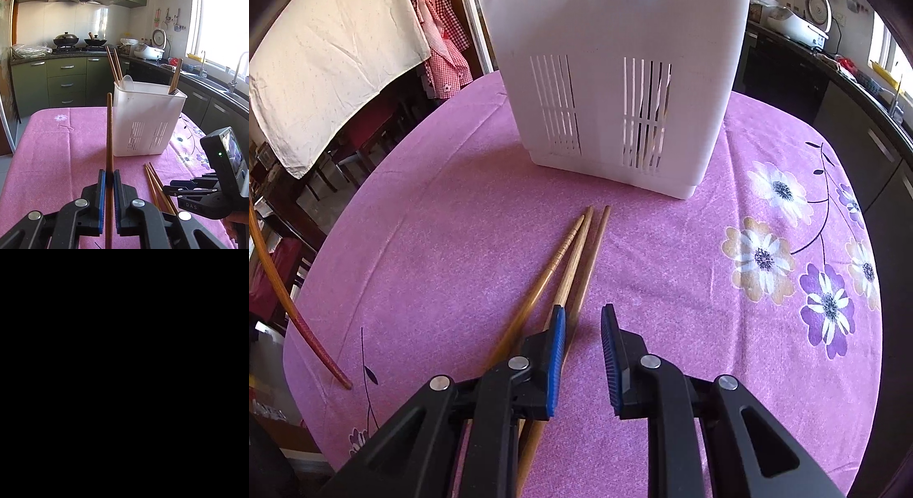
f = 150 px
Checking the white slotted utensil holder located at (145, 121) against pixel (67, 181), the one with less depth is pixel (67, 181).
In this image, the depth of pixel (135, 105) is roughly 26.4 centimeters.
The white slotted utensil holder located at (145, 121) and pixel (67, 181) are 19.1 centimeters apart.
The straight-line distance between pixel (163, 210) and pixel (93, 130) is 27.5 centimeters.
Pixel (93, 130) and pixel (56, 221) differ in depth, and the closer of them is pixel (56, 221).
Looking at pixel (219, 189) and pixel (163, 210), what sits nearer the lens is pixel (219, 189).
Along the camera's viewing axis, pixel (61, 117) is 44.3 centimeters out.
